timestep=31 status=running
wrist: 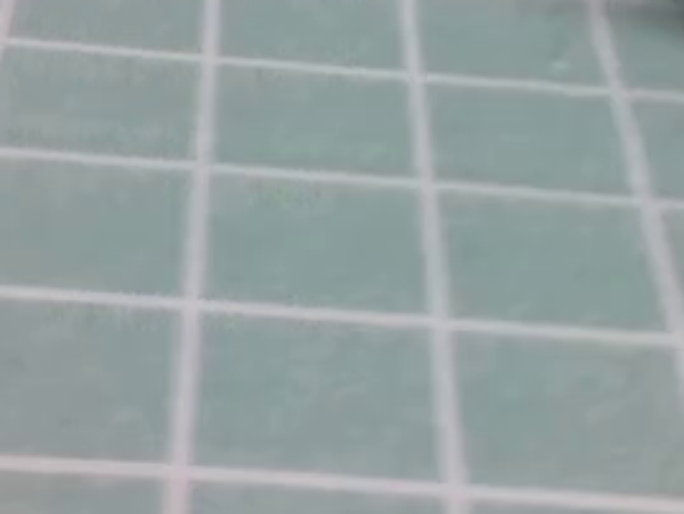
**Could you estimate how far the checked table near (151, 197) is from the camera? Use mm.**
roughly 346 millimeters

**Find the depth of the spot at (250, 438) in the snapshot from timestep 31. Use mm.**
roughly 295 millimeters

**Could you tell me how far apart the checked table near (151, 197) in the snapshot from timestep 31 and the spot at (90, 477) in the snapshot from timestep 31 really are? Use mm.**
roughly 81 millimeters

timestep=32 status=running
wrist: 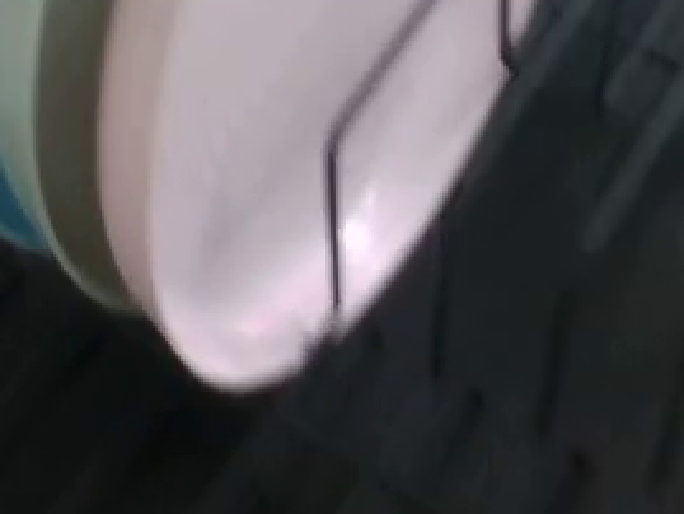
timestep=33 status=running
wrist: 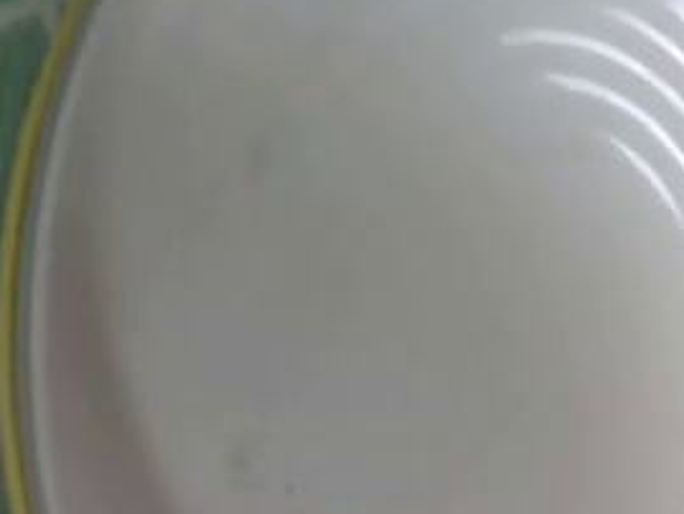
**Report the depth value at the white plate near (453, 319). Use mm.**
roughly 235 millimeters

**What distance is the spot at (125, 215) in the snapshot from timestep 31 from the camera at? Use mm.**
roughly 341 millimeters

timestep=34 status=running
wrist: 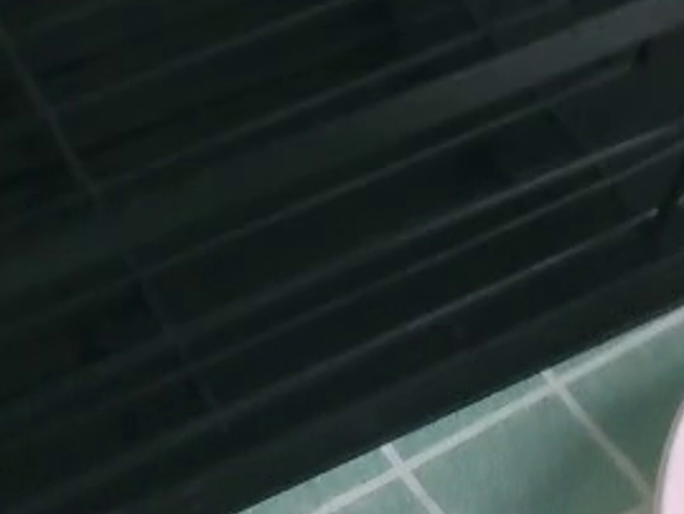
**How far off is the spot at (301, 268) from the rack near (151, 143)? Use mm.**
roughly 64 millimeters

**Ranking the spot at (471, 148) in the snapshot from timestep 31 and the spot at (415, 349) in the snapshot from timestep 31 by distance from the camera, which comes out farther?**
the spot at (471, 148) in the snapshot from timestep 31

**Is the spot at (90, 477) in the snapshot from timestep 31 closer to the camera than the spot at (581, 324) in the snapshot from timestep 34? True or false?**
true

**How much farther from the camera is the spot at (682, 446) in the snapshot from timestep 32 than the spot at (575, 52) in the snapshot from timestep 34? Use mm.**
59 millimeters

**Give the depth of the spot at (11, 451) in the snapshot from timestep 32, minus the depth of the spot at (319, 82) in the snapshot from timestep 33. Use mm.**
175 millimeters

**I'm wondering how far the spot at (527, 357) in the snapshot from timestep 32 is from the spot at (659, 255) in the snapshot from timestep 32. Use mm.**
roughly 47 millimeters

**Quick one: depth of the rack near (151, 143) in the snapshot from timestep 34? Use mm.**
roughly 454 millimeters

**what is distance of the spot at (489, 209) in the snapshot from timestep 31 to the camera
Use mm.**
roughly 351 millimeters

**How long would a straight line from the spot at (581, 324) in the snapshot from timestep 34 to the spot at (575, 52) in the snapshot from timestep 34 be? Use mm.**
roughly 111 millimeters

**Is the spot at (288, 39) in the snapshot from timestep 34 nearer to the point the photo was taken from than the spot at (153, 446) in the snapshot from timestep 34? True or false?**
false

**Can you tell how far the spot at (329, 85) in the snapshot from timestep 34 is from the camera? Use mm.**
roughly 466 millimeters

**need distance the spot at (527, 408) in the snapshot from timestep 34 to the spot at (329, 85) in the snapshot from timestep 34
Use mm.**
roughly 120 millimeters

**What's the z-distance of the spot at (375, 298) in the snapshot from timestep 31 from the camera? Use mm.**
roughly 327 millimeters

